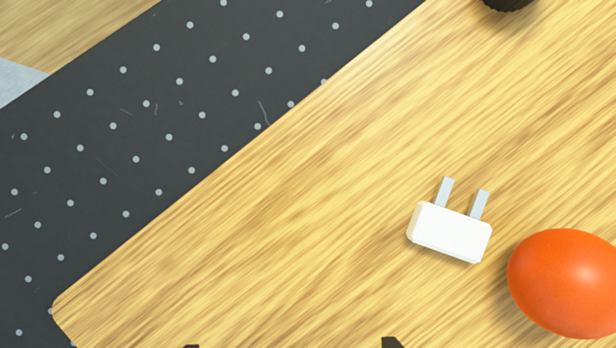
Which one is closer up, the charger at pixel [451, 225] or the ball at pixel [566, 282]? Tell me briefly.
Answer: the ball
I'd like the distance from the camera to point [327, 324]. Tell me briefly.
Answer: Estimated at 21.7 cm.
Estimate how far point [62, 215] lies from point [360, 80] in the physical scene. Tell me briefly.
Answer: Estimated: 19.9 cm.
